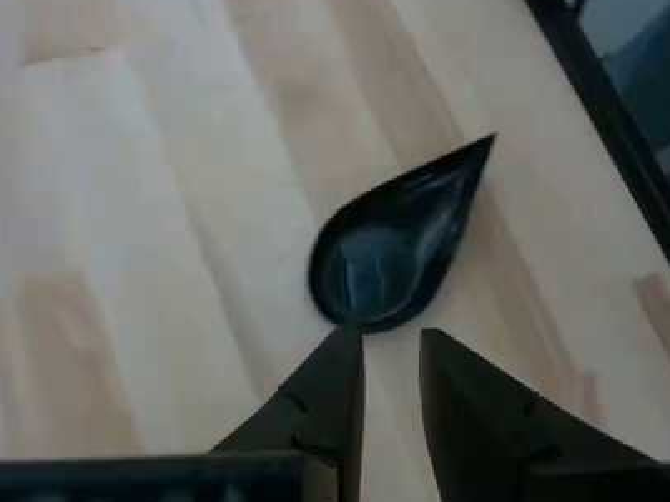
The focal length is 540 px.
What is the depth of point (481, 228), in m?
0.232
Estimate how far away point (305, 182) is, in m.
0.227
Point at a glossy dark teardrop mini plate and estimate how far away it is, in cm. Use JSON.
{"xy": [386, 243], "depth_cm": 21.0}
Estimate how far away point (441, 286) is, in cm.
22.3
